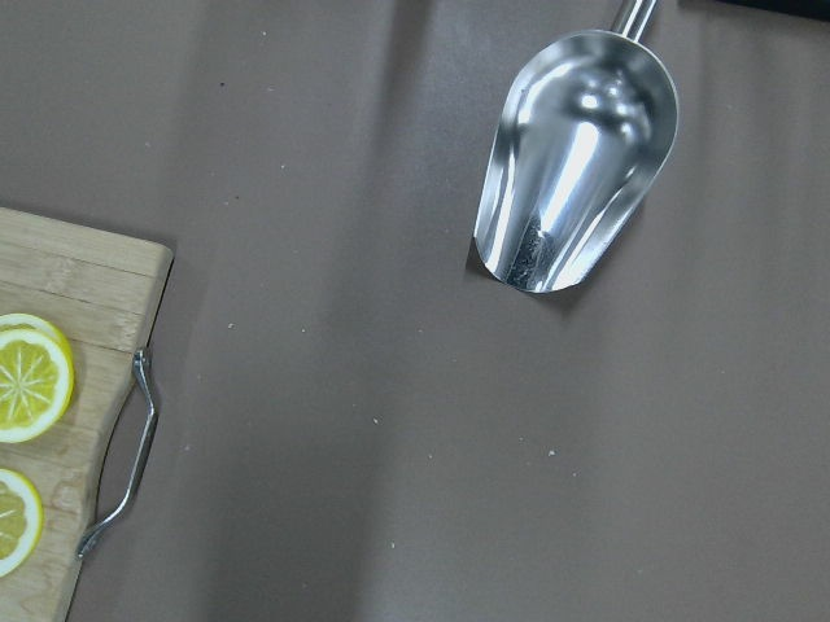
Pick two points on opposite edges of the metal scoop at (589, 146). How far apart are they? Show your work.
Physical size ≈ 9.4 cm
Opposite edges: (502, 111), (657, 173)
Size in pixels = √((657 - 502)² + (173 - 111)²) = 167 px
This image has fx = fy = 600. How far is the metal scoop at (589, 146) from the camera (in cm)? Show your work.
Depth = focal length × physical size / size in pixels = 600 × 9.4 / 167 = 33.8 cm
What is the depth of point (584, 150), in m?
0.345
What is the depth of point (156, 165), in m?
0.371
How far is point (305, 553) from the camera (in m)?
0.335
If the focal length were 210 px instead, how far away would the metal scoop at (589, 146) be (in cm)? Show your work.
Depth = focal length × physical size / size in pixels = 210 × 9.4 / 167 = 11.8 cm
